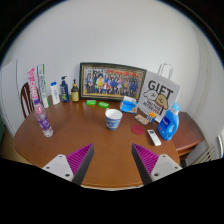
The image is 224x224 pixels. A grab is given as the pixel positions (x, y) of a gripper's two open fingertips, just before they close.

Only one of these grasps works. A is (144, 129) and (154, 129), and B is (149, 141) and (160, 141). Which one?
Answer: B

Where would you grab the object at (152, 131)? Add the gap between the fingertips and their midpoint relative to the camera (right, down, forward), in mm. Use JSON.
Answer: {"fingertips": [[146, 136], [157, 136]], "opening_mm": 88, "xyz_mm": [259, 160, 512]}

